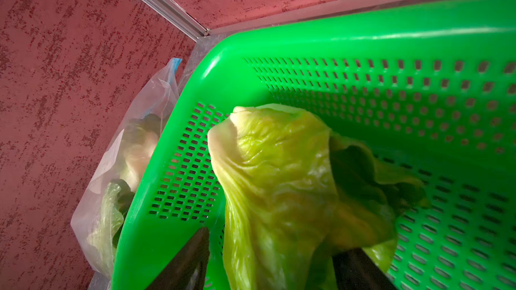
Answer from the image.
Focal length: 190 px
1. What's the lateral misalignment of the green basket seen at x=422, y=79 relative to the jaws?
Right: 3.1 inches
2. Say the move that gets the fingers lined up with the bright green chinese cabbage seen at x=270, y=153.
Right: 0.1 inches; up: 1.1 inches
3. Along the direction of approach, how far does the bright green chinese cabbage seen at x=270, y=153 lie ahead of the tips?
1.2 inches
4. Looking down the gripper's axis, how far ahead of the tips is the green basket seen at x=422, y=79?
1.5 inches
